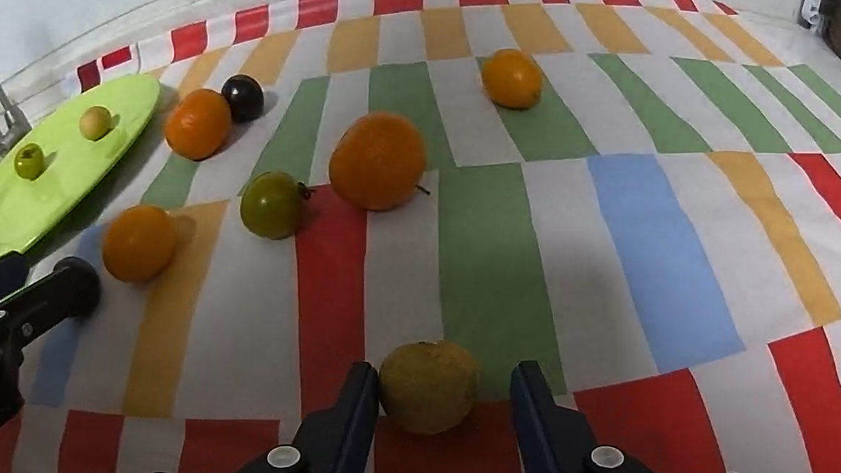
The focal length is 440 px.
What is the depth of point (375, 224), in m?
0.180
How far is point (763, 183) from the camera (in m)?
0.186
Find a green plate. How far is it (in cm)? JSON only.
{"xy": [77, 168], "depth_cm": 23.2}
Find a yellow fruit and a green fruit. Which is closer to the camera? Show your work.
Yellow fruit: pixel (428, 381), depth ~ 11.2 cm
Green fruit: pixel (272, 203), depth ~ 16.4 cm
Depths: 11.2 < 16.4
Closer to the camera: yellow fruit
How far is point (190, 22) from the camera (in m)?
0.338
